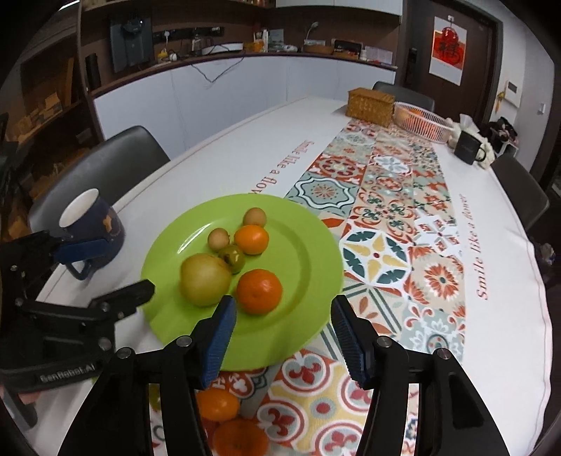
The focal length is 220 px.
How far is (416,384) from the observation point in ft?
0.473

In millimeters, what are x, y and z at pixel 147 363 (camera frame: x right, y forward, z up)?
(-54, 63, -48)

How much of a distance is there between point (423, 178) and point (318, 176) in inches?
9.51

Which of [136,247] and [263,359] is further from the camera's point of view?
[136,247]

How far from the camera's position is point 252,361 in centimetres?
15.2

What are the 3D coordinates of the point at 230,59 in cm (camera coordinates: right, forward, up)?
(-30.9, 89.3, 105.0)

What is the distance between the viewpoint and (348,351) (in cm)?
8.6

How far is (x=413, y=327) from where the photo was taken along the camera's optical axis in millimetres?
184

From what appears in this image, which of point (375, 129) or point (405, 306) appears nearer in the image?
point (405, 306)

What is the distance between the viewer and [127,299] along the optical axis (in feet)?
0.349

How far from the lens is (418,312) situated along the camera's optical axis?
196mm

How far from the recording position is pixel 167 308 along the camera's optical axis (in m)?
0.184

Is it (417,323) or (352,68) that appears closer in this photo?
(417,323)

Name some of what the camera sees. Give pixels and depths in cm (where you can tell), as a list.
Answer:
- green plate (301, 241): 24.6 cm
- basket (420, 121): 53.4 cm
- black mug (468, 149)
- wicker box (371, 102): 56.1 cm
- big yellow-green pear (205, 279): 17.8 cm
- dark blue mug (93, 224)

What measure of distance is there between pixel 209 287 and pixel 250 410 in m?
0.116

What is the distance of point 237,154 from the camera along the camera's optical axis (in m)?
0.421

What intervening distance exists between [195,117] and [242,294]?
1107 mm

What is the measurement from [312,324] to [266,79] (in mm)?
1670
